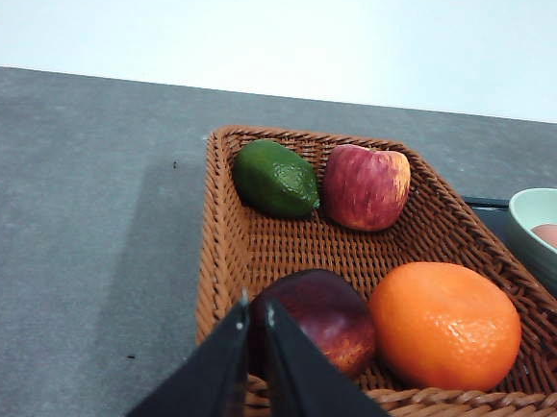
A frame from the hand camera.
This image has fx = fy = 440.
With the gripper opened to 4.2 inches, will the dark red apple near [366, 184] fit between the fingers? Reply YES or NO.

YES

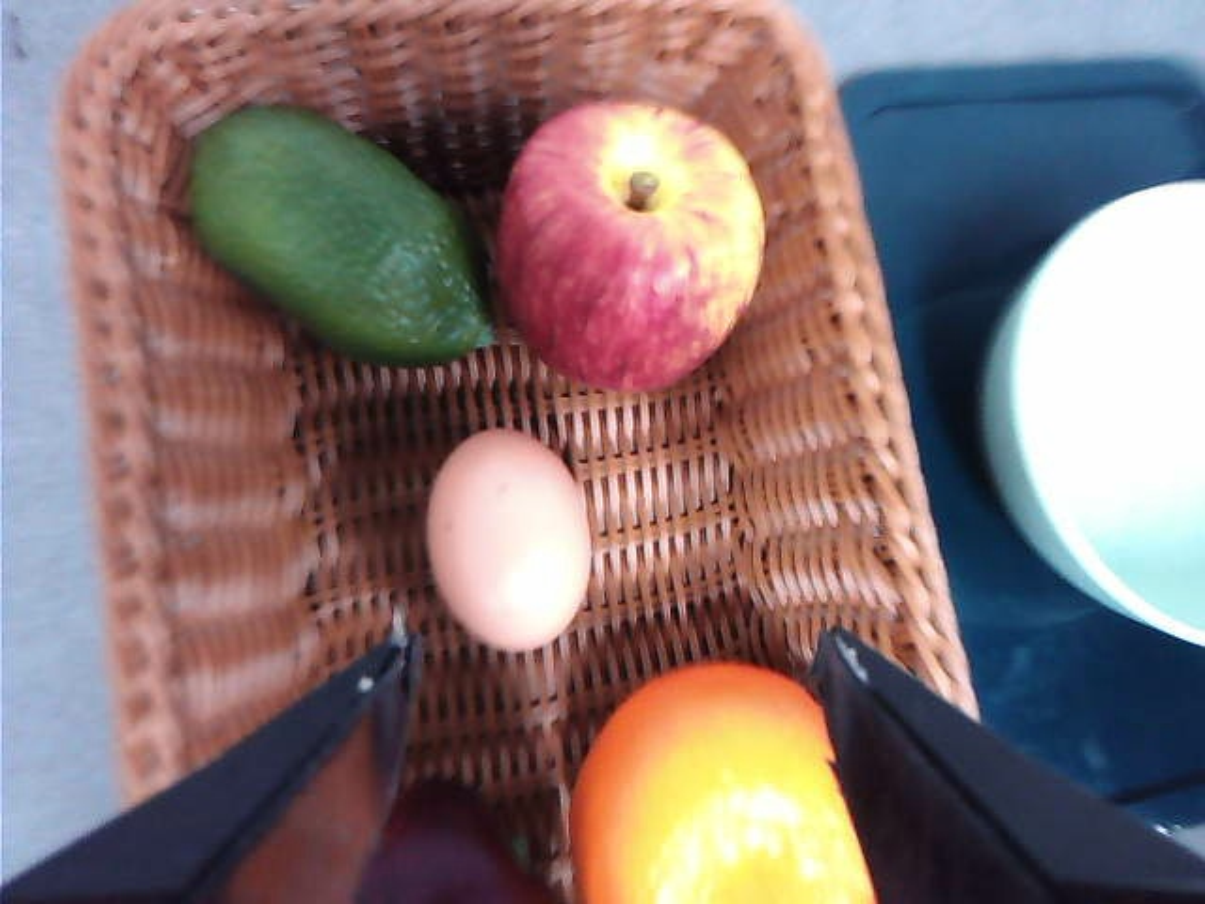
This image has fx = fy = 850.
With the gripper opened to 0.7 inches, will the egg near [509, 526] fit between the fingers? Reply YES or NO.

NO

